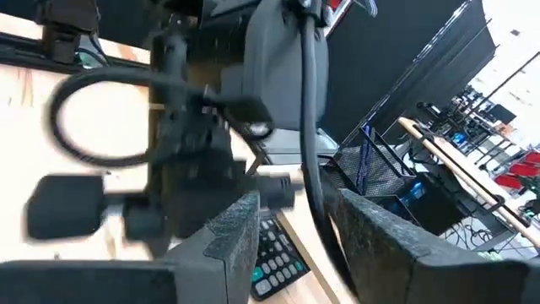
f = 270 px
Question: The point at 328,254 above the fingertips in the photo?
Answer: no

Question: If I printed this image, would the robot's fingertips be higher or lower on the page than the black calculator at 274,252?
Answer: higher

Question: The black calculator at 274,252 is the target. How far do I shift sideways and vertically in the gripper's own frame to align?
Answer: 0.2 in left, then 10.4 in down

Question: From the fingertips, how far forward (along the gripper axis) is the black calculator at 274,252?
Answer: 10.9 in

